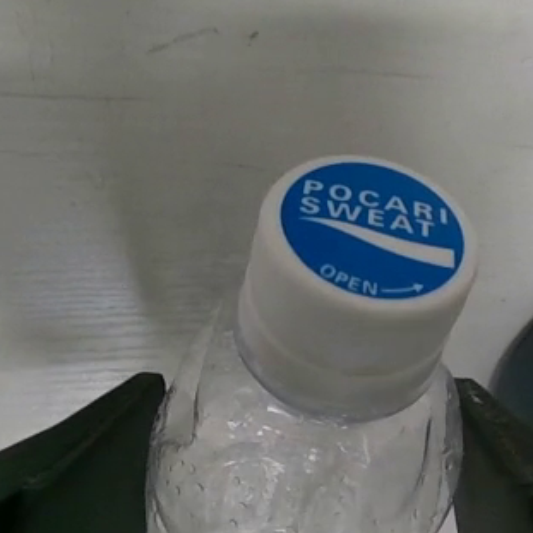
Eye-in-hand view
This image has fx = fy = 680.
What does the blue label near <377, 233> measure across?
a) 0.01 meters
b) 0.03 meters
b)
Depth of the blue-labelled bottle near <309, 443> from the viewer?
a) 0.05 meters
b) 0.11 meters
b)
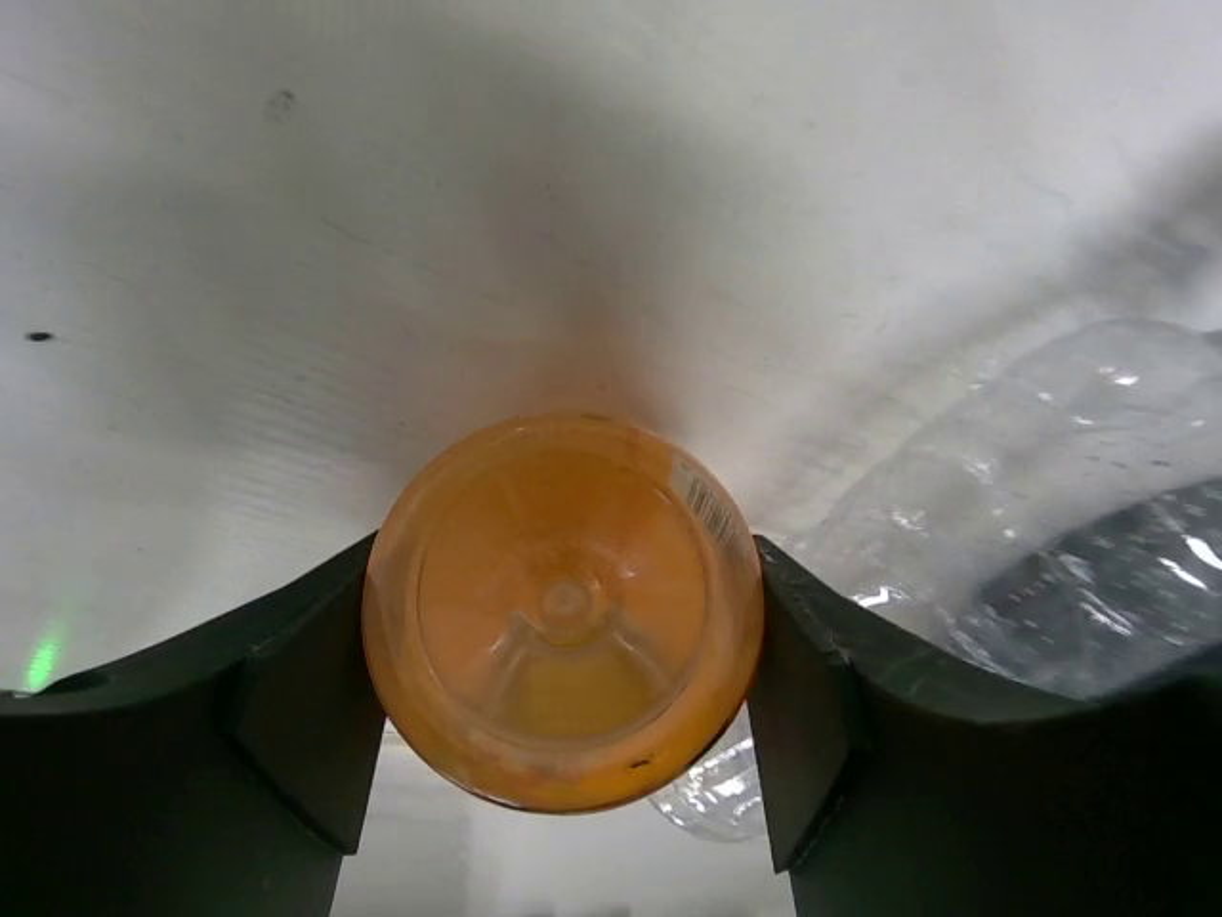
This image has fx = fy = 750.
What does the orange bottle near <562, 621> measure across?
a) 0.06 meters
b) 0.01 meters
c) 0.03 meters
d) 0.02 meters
a)
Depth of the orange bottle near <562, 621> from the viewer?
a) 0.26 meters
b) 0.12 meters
b)
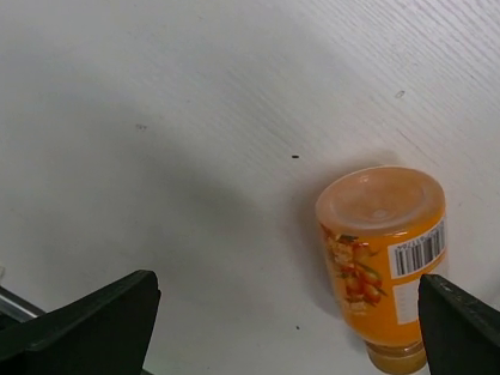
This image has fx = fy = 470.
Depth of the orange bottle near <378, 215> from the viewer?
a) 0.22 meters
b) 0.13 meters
a)
